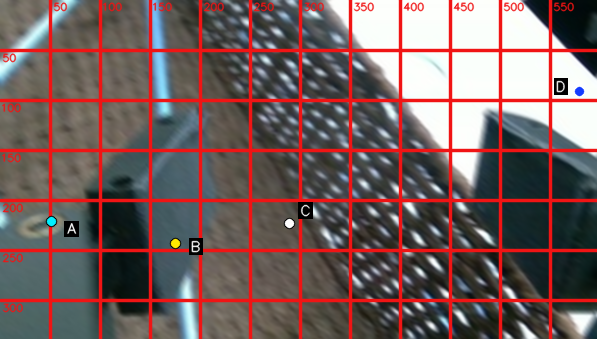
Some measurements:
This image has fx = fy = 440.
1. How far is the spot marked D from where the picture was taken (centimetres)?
55.8
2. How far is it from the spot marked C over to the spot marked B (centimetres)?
19.1
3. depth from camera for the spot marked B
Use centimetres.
9.1
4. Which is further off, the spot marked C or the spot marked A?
spot marked C
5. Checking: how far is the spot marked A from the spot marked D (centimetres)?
64.5
